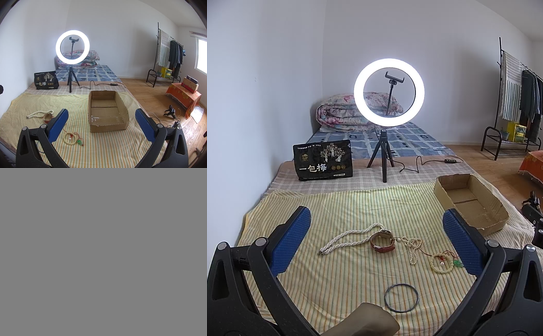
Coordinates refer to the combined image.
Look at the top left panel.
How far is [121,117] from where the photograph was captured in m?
0.373

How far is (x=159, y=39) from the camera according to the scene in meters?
1.294

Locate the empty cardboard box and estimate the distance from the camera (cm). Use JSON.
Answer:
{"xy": [108, 120], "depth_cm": 35.0}

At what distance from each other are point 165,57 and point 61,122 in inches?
91.25

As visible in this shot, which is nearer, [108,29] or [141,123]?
[141,123]

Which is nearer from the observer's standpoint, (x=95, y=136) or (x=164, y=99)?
(x=95, y=136)

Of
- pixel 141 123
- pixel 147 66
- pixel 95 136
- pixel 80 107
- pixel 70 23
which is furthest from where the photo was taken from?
pixel 147 66

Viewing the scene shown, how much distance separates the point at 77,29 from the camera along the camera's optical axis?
1.406m

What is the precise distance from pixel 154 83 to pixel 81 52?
1.677m

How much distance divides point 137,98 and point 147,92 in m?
0.358

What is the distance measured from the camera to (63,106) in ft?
1.367

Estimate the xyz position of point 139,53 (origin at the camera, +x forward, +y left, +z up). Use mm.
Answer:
(1772, -950, 824)

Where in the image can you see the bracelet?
[69, 138]

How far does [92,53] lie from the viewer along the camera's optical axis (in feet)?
3.987

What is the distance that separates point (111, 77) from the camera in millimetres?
1042

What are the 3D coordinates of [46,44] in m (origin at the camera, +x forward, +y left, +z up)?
(0.785, 0.765, 0.571)

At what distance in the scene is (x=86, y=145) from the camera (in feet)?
0.759

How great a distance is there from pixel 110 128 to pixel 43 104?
42.0cm

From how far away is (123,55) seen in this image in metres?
1.770
